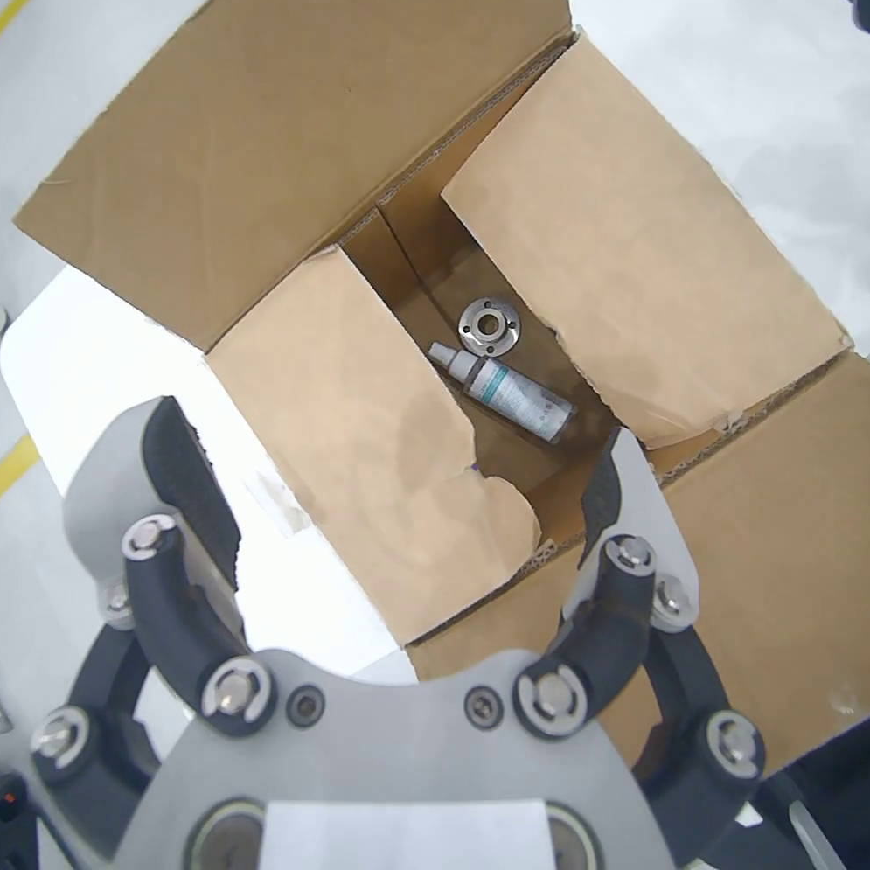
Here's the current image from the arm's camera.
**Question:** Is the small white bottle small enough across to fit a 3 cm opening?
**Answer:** Nope.

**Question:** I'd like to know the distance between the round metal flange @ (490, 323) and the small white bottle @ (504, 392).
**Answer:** 7.5 cm.

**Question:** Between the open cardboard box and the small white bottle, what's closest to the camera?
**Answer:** The open cardboard box.

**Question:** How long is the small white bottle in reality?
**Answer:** 13.8 cm.

